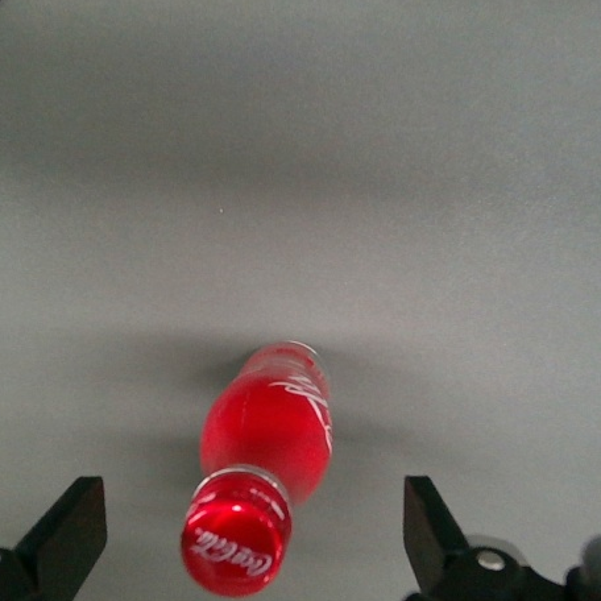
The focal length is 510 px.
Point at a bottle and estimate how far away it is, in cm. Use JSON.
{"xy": [266, 436], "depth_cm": 15.7}
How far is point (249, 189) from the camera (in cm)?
29.3
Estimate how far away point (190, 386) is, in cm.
30.4
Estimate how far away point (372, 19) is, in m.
0.281
